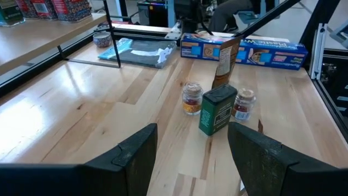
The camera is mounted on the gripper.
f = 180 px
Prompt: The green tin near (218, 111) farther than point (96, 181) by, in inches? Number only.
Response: 9.8

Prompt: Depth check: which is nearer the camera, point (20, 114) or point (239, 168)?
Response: point (239, 168)

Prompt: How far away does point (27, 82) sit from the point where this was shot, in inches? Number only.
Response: 18.4

